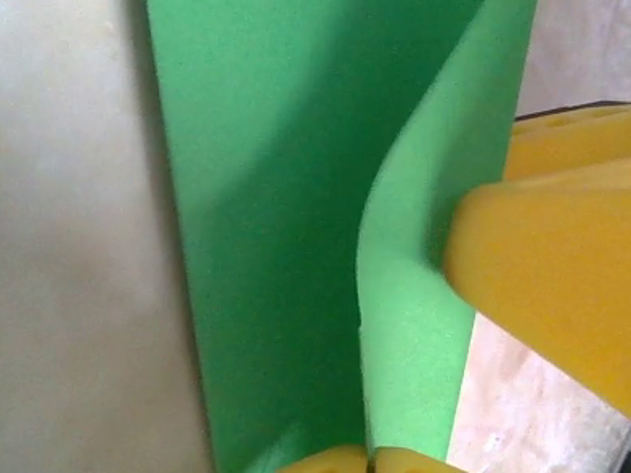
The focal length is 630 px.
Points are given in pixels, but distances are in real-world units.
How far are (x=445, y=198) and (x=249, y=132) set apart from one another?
0.105 feet

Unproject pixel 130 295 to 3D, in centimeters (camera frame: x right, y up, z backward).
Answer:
(-2.3, -0.7, -8.0)

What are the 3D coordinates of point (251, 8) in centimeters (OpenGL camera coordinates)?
(-0.8, 2.9, -8.1)

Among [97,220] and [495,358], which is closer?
[97,220]

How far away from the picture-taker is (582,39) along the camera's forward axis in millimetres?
208

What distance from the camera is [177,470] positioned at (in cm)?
9.0

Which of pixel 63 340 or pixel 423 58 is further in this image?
pixel 423 58

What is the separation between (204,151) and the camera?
3.22 inches

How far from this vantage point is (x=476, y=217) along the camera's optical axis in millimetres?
89

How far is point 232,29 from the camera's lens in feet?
0.262

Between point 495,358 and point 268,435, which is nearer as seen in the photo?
point 268,435

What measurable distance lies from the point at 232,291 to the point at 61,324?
0.90 inches

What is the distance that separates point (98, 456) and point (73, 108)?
42 millimetres

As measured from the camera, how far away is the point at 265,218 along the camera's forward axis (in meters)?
0.089

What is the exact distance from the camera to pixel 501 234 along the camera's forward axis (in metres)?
0.086

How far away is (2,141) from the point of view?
0.214 feet

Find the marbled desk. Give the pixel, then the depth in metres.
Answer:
(8, 258), 0.068 metres

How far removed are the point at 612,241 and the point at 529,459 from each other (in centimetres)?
18.4
